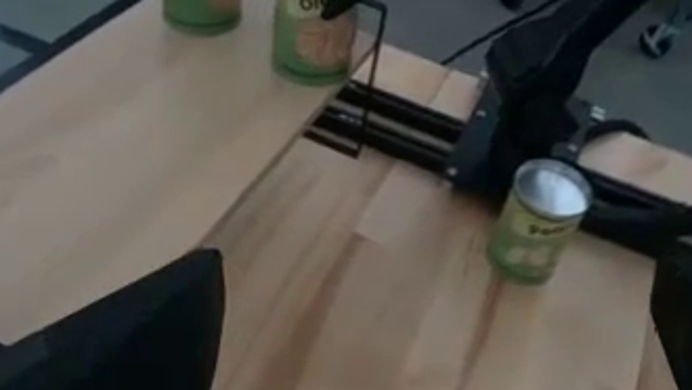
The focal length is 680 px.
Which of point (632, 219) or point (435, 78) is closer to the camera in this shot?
point (632, 219)

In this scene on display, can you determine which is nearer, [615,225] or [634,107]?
[615,225]

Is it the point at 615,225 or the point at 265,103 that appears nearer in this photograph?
the point at 265,103

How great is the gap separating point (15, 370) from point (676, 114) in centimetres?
250.0

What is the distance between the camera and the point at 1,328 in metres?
0.373

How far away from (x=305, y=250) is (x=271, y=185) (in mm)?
87

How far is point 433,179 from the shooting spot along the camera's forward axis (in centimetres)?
70.2

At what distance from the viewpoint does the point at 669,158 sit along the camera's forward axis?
30.06 inches

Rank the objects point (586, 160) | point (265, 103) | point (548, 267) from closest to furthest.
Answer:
point (265, 103)
point (548, 267)
point (586, 160)

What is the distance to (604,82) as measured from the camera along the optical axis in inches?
92.11

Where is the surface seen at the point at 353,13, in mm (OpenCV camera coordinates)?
(6, -140, 521)

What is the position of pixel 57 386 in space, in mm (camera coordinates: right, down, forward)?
(-27, 18, 66)

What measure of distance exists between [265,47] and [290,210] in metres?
0.160

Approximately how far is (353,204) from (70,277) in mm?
316

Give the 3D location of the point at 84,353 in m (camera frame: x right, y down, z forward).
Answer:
(-0.027, 0.016, 0.073)

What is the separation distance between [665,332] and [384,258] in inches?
20.60

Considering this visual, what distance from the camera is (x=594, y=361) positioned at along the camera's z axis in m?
0.570

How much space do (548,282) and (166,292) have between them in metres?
0.580

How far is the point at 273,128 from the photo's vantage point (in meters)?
0.506

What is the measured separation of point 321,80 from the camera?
1.796ft

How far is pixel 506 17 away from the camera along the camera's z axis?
255.6 cm

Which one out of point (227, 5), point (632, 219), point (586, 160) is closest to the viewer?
point (227, 5)

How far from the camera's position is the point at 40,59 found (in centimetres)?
208.3
